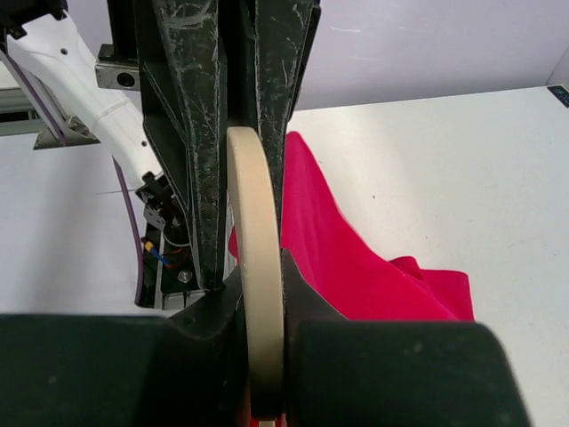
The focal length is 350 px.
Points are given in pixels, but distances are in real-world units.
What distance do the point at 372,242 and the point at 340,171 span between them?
156 mm

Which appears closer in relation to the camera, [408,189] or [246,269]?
[246,269]

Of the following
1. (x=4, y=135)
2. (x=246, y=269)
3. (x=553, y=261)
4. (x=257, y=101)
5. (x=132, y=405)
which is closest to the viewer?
(x=132, y=405)

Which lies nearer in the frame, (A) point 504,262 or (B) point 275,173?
(B) point 275,173

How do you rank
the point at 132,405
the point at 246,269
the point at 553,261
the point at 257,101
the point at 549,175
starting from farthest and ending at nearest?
the point at 549,175, the point at 553,261, the point at 257,101, the point at 246,269, the point at 132,405

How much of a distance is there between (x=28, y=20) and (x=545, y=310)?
692mm

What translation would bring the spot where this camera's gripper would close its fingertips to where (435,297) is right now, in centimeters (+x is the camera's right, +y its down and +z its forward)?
(20.7, 8.9, 31.4)

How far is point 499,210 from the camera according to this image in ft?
1.833

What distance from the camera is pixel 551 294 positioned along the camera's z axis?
471 millimetres

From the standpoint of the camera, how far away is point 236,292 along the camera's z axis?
97mm

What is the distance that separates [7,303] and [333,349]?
0.612 meters

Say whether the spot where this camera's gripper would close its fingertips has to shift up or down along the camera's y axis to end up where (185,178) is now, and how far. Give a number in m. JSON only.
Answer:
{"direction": "up", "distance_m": 0.030}

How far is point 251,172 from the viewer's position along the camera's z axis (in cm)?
7.7

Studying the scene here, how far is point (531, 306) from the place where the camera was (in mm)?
460

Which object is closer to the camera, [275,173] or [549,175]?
[275,173]

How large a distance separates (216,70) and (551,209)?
0.651 meters

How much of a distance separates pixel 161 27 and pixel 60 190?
64.8 cm

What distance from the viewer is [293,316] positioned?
79 millimetres

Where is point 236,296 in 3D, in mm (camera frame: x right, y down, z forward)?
(-13, 21, 94)

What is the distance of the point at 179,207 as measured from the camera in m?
0.435

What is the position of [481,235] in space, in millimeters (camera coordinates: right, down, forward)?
(302, 25, 531)

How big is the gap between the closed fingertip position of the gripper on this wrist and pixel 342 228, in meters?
0.383

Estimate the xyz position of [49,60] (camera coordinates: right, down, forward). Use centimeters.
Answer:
(-24.3, -16.3, 35.5)

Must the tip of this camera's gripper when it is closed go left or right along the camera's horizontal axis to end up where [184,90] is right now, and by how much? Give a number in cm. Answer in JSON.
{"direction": "left", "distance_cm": 1.8}

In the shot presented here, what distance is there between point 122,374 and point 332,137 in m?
0.674

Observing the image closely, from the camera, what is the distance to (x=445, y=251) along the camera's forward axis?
1.694 ft

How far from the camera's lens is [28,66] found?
1.190 ft
